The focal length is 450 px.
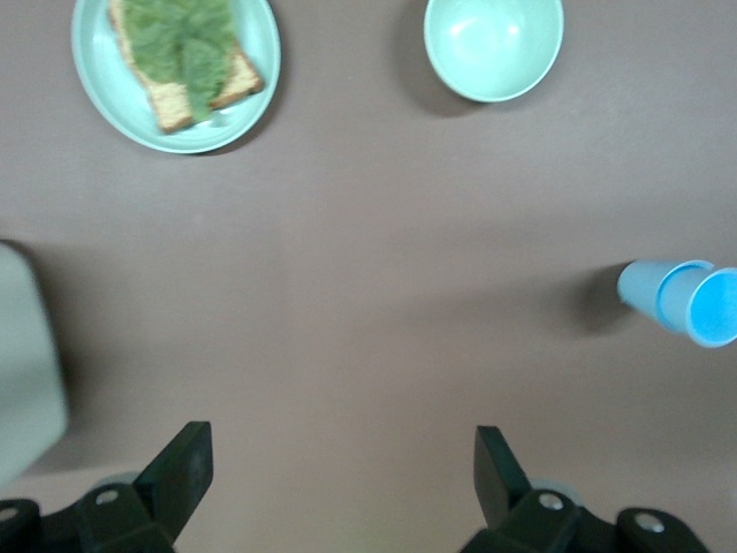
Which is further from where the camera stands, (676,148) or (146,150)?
(676,148)

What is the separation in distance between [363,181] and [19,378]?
1.337 ft

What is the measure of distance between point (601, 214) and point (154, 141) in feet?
1.664

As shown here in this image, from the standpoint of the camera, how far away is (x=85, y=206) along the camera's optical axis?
0.489 meters

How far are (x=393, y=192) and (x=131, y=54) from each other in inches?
11.75

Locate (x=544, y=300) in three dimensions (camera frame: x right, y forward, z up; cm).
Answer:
(20.9, 54.0, -2.3)

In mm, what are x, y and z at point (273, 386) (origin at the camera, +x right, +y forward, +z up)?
(-120, 542, -128)

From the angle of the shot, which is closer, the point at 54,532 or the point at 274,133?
the point at 54,532

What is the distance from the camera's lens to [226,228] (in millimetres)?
502

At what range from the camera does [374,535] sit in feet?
1.942

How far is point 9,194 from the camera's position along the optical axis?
0.482 m

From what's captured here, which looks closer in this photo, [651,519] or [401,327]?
[651,519]

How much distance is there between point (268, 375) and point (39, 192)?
1.058ft

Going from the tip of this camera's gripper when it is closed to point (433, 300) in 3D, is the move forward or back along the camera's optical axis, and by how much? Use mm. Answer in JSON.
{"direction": "forward", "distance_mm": 368}

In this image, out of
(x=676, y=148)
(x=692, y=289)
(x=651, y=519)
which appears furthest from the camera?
(x=676, y=148)

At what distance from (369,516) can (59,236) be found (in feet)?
1.664

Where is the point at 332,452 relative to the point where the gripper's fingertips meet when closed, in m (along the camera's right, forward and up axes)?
(-0.040, 0.400, -0.154)

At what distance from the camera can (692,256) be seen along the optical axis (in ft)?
1.772

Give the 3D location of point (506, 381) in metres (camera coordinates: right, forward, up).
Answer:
(0.168, 0.559, -0.126)

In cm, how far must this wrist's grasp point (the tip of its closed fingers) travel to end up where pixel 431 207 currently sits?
38.4

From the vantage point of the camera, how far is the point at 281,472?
56.6 centimetres

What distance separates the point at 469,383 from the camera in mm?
556

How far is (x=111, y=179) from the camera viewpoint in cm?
48.5

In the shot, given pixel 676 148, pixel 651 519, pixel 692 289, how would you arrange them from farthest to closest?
pixel 676 148 → pixel 692 289 → pixel 651 519

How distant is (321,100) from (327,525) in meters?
0.528

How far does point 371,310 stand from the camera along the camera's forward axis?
53.0 cm

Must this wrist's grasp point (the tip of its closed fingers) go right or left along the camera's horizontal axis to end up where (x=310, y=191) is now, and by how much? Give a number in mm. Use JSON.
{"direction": "left", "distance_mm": 59}
